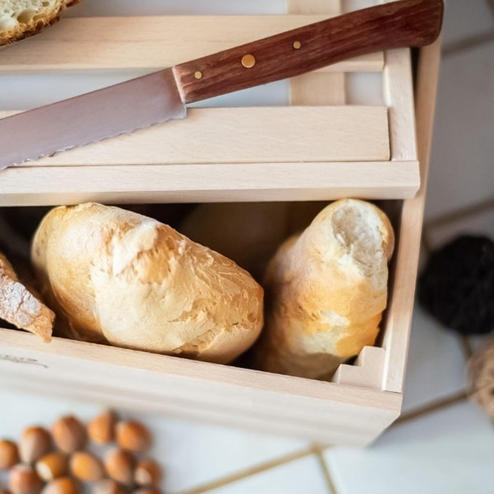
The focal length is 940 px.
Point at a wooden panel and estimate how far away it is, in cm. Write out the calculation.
Pixel: (410, 227)
Edges: (392, 391), (434, 42)
Size in the image = √((434 - 392)² + (391 - 42)²) = 352 px
True size ≈ 16.5 cm
Depth = focal length · true size / size in the image = 940 · 16.5 / 352 = 44.1 cm
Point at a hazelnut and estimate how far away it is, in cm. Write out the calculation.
Pixel: (68, 434)
Edges: (60, 418), (77, 449)
Size in the image = √((77 - 60)² + (449 - 418)²) = 35 px
True size ≈ 2.0 cm
Depth = focal length · true size / size in the image = 940 · 2.0 / 35 = 53.7 cm
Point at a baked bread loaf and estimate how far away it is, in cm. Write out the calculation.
Pixel: (144, 284)
Edges: (33, 241), (259, 330)
Size in the image = √((259 - 33)² + (330 - 241)²) = 243 px
True size ≈ 10.8 cm
Depth = focal length · true size / size in the image = 940 · 10.8 / 243 = 41.8 cm
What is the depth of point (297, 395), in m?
0.430
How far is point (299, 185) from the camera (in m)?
0.432
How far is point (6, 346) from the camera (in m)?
0.439
